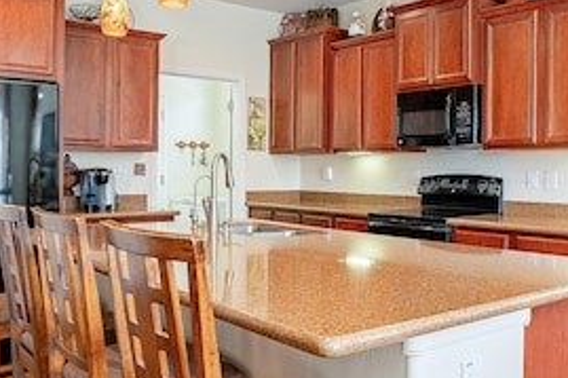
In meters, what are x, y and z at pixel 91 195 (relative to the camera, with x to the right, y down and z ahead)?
(-1.39, 0.04, 4.83)

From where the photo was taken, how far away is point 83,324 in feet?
5.45

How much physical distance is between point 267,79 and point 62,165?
237 cm

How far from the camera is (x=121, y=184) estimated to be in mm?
5264

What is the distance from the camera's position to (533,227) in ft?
11.6

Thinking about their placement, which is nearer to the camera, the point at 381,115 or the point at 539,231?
the point at 539,231

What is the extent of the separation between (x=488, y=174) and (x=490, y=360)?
316 cm

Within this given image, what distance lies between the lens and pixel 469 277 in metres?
1.81

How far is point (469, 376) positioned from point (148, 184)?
4.21 m

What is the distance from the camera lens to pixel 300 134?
574 centimetres

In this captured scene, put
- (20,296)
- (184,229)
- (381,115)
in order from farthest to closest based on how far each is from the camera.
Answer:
(381,115)
(184,229)
(20,296)

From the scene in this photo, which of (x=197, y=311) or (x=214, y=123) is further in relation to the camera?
(x=214, y=123)

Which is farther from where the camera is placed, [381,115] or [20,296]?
[381,115]

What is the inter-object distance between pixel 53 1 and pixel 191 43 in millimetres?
1452

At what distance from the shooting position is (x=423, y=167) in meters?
5.13

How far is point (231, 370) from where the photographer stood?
6.82 feet

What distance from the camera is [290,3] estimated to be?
583cm

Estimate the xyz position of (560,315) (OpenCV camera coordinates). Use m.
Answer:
(0.81, 0.37, 1.82)

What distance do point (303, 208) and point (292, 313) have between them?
3.98 metres

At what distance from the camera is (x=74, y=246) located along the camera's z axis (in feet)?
5.52

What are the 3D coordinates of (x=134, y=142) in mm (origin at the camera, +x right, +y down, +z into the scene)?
(-1131, -360, 5013)

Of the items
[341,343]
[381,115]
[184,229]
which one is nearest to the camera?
[341,343]

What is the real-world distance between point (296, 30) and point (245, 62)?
21.7 inches
